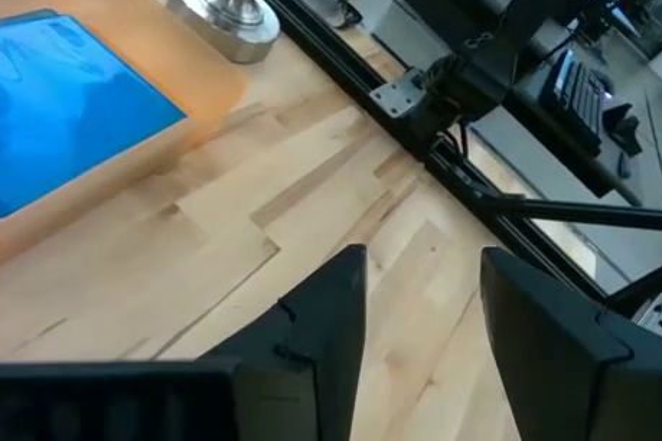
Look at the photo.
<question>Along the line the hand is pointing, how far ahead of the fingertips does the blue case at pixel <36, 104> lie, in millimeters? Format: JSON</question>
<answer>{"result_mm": 223}</answer>
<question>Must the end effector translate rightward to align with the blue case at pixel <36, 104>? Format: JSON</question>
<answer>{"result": false}</answer>
